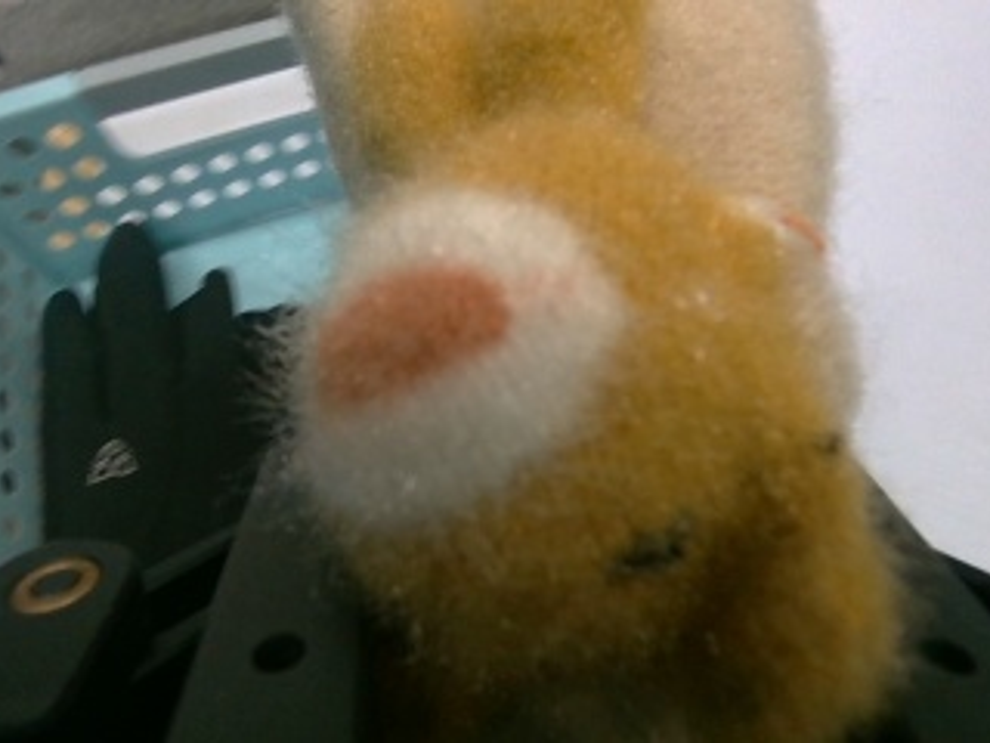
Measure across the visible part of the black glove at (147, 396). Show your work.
Physical span ≈ 7.2 cm
Endpoints: (44, 396), (242, 396)
Apparent span = 242 - 44 = 198 px
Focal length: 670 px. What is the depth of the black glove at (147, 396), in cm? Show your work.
Distance = focal length · physical span / apparent span = 670 · 7.2 / 198 = 24.4 cm
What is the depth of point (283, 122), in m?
0.257
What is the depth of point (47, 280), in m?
0.282
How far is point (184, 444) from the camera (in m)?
0.236
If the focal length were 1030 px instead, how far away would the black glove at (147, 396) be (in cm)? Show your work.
Distance = focal length · physical span / apparent span = 1030 · 7.2 / 198 = 37.5 cm
